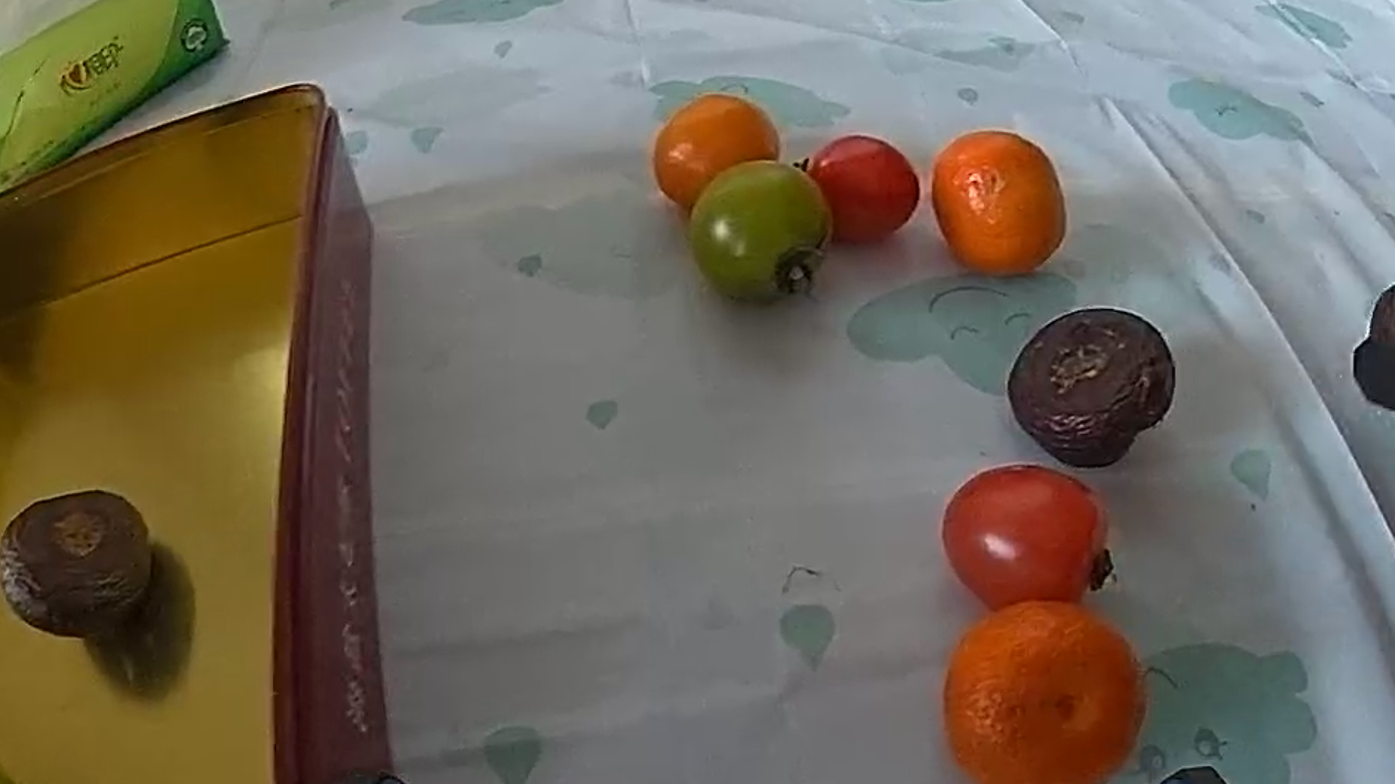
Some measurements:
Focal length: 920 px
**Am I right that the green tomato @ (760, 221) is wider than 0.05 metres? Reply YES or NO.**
NO

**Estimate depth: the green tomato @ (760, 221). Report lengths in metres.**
0.213

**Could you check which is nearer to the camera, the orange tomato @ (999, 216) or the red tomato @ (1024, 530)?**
red tomato

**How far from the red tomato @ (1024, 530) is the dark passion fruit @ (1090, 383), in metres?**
0.048

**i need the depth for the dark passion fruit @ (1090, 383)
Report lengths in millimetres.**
198

